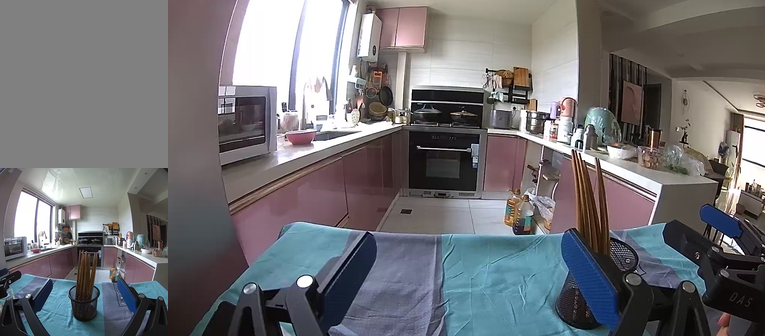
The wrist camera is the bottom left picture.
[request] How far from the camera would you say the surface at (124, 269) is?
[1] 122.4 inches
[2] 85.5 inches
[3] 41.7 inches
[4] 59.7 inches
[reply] 4
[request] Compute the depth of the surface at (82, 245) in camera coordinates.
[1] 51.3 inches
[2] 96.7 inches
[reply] 2
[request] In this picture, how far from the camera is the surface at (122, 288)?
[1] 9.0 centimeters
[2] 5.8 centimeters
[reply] 1
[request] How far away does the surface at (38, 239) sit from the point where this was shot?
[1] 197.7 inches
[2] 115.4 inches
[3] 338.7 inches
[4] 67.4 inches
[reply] 4
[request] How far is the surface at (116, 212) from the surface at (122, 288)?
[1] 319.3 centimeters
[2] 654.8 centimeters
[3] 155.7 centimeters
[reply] 1
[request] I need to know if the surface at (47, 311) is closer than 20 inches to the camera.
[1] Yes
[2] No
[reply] 1
